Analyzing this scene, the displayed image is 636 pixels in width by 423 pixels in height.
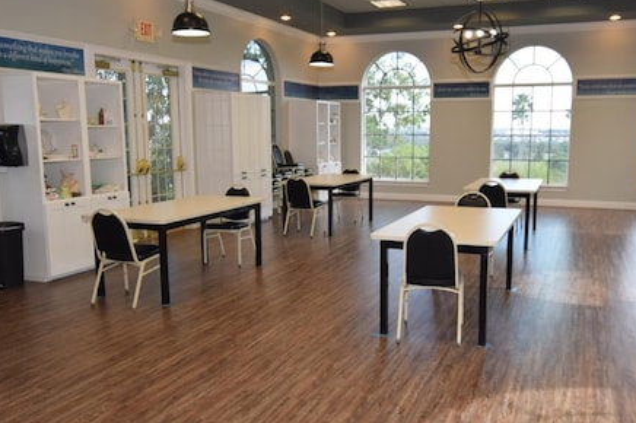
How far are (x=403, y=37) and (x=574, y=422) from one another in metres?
10.7

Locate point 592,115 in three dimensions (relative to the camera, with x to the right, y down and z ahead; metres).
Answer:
(5.39, -1.87, 11.35)

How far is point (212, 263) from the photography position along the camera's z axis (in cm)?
699

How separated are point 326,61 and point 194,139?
2395mm

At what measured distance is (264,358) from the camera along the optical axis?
162 inches

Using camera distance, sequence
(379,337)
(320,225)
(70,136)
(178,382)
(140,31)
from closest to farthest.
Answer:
1. (178,382)
2. (379,337)
3. (70,136)
4. (140,31)
5. (320,225)

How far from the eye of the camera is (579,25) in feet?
36.8

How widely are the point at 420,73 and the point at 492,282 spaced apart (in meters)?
7.73

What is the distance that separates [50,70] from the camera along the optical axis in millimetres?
6784

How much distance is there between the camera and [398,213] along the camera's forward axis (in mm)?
10708

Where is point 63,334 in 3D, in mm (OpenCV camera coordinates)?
(-1961, 954, 4645)

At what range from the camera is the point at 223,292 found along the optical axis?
18.9 feet

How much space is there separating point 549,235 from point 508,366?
5205 millimetres

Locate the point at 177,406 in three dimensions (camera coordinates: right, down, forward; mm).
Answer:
(-804, 1117, 3408)

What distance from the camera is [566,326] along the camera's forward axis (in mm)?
4629

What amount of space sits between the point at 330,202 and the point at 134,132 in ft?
9.38

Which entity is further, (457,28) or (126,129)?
(126,129)

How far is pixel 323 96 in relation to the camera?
13.5 meters

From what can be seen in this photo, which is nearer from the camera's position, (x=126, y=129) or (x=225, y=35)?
(x=126, y=129)

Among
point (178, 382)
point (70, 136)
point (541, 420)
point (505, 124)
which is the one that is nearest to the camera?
point (541, 420)

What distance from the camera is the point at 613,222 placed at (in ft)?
32.1

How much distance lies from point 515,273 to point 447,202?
6.35 meters

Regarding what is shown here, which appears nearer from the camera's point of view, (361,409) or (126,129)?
(361,409)
